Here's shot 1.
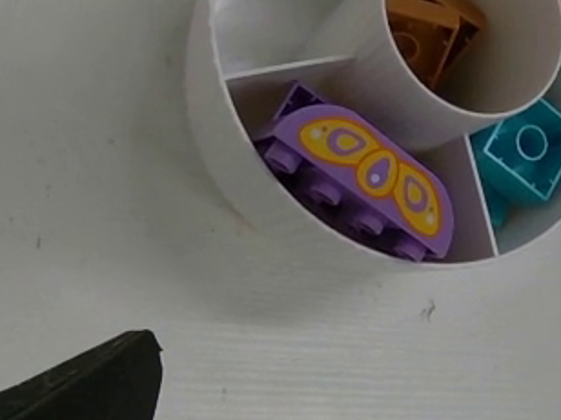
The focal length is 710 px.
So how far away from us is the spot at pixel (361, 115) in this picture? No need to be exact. It's 221 mm away.
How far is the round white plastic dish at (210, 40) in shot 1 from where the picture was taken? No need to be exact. About 209 mm.
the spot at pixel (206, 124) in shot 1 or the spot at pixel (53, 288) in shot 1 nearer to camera Should be the spot at pixel (206, 124) in shot 1.
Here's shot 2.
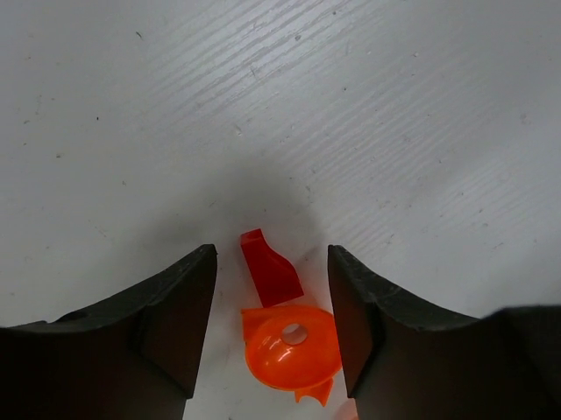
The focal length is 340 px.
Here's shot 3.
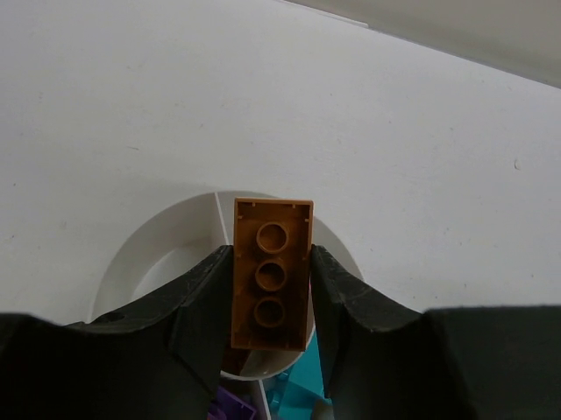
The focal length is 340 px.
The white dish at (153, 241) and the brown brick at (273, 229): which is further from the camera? Probably the white dish.
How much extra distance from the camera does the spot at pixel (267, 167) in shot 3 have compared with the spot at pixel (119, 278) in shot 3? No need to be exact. That's about 153 mm.
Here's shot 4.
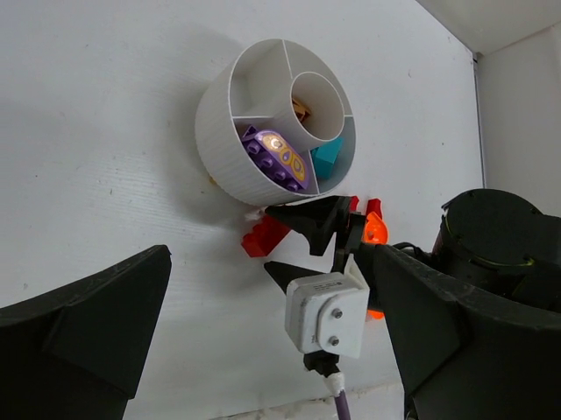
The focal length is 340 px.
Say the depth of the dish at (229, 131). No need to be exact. That's 271 mm.
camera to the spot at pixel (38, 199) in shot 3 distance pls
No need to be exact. It's roughly 268 mm from the lens.
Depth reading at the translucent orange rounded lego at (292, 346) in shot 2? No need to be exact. Maybe 163 mm.
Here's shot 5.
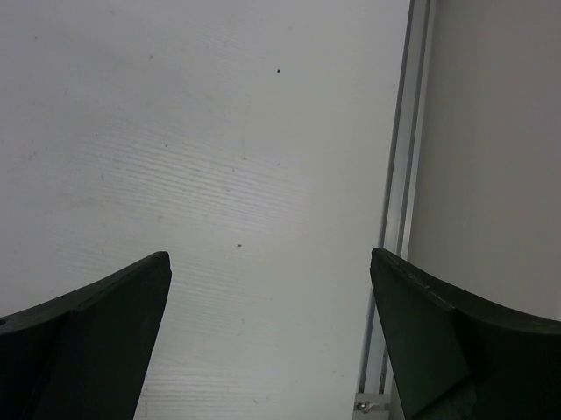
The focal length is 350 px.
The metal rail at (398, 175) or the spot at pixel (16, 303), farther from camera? The metal rail at (398, 175), I'd say.
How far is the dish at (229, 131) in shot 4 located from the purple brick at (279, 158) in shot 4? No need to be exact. They're about 45 mm apart.
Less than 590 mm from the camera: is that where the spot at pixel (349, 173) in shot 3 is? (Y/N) Y
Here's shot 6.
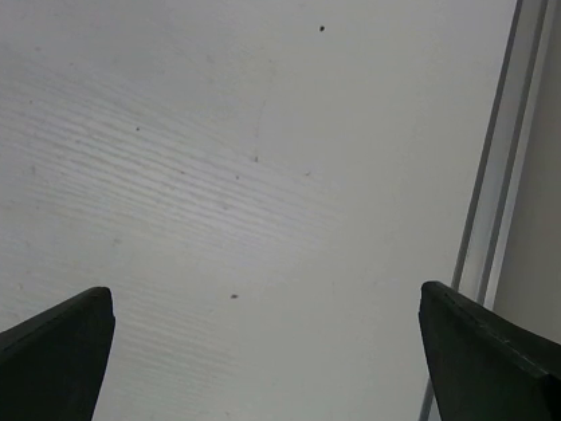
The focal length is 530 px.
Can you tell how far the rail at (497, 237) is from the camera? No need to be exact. Roughly 437 mm.
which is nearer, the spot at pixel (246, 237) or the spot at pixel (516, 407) The spot at pixel (516, 407) is closer.
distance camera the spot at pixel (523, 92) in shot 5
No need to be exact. About 382 mm.
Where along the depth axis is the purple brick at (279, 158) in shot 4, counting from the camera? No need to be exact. About 269 mm.
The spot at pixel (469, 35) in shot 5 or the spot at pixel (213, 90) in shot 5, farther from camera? The spot at pixel (469, 35) in shot 5 is further.
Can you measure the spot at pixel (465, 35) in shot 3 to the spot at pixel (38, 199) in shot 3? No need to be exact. Roughly 577 mm in a straight line.
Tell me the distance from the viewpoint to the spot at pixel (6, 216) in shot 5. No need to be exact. Its depth is about 257 mm.
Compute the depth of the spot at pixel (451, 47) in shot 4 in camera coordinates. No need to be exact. It's 744 mm away.
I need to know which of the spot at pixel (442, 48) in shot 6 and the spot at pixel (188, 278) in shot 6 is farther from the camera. The spot at pixel (442, 48) in shot 6, by depth.
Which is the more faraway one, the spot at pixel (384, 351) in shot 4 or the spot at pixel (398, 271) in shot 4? Looks like the spot at pixel (384, 351) in shot 4.
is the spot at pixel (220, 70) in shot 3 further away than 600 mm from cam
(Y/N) N
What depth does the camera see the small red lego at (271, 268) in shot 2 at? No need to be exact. It's about 148 mm away.
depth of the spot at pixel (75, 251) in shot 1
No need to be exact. It's roughly 283 mm from the lens.
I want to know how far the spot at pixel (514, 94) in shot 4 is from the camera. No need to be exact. About 800 mm from the camera.
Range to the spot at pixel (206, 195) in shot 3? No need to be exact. I'd estimate 200 mm.
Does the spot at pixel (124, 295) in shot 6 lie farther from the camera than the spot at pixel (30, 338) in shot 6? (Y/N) Y
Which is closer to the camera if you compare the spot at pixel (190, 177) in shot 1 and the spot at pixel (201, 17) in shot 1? The spot at pixel (201, 17) in shot 1, it seems.
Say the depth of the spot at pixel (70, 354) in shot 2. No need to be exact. That's 51 mm.
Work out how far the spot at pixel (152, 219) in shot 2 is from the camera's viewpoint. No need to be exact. 151 mm from the camera.
